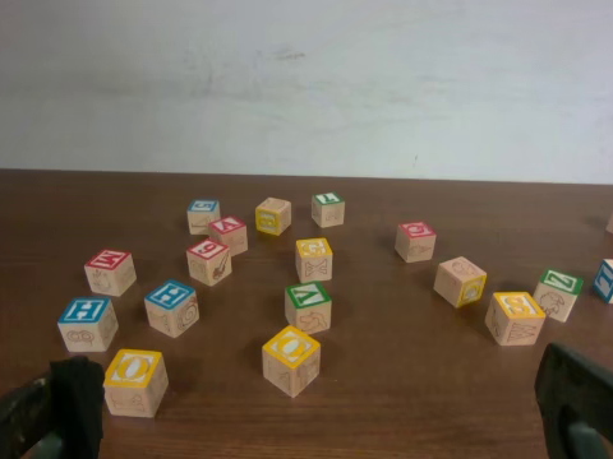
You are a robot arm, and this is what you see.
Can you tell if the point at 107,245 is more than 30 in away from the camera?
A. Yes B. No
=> B. No
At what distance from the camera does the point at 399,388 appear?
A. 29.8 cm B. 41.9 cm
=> A. 29.8 cm
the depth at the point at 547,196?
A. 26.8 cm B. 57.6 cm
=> B. 57.6 cm
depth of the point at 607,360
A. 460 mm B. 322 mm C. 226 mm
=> B. 322 mm
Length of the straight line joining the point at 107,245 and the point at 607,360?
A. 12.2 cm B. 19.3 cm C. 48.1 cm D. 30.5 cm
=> C. 48.1 cm
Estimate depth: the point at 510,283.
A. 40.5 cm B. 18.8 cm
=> A. 40.5 cm
